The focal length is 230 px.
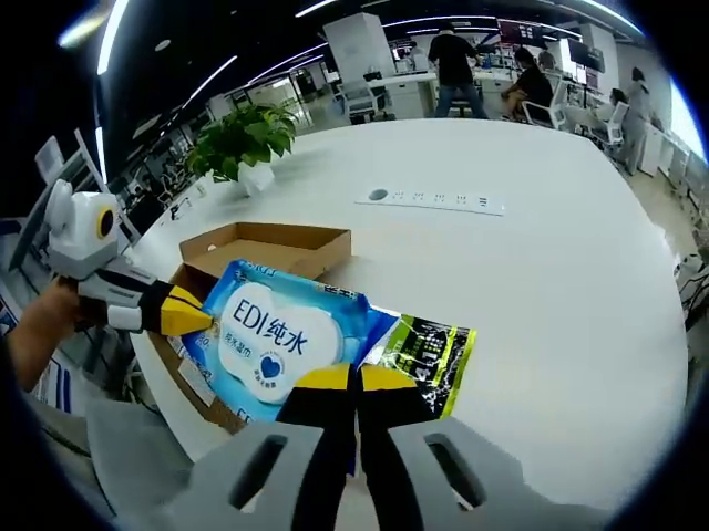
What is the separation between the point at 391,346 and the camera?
251 millimetres

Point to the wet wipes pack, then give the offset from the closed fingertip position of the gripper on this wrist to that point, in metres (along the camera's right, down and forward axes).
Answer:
(277,332), offset (-0.062, -0.009, 0.013)

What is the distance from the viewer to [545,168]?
386 millimetres

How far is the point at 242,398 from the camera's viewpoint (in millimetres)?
127

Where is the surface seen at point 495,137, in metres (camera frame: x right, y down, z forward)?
(0.426, -0.376, 0.541)

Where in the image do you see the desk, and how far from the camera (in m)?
[554, 277], 0.233 m

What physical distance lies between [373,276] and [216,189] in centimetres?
101.9

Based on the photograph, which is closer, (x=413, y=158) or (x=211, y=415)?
(x=211, y=415)

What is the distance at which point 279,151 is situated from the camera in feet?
2.17

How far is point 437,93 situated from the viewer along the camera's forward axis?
2.45m

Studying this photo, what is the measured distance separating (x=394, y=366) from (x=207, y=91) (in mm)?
7311

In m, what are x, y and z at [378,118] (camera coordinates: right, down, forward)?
(0.337, -2.083, 2.942)

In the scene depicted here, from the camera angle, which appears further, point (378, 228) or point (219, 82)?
point (219, 82)

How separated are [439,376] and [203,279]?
0.40 m

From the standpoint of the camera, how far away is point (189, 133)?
4400 millimetres

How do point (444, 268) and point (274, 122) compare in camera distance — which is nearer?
point (444, 268)

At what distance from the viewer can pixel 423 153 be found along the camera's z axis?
560 mm

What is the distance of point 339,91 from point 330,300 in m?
3.55

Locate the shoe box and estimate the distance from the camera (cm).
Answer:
[260,246], 42.4 cm

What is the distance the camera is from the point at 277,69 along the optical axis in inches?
170.32
